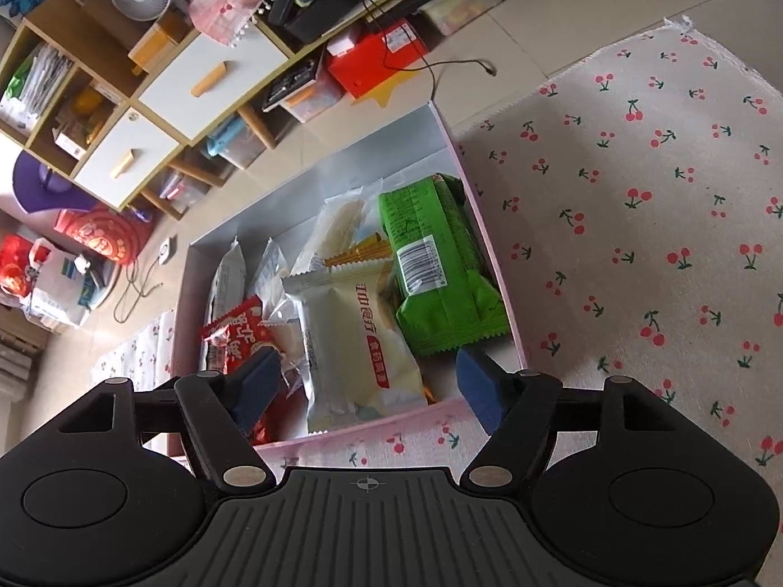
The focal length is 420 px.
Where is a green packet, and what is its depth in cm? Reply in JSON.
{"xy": [450, 307], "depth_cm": 20.0}
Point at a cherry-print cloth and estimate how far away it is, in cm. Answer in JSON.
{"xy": [646, 193], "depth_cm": 19.8}
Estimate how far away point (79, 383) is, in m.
1.371
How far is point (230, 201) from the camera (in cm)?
115.3
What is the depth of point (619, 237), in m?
0.199
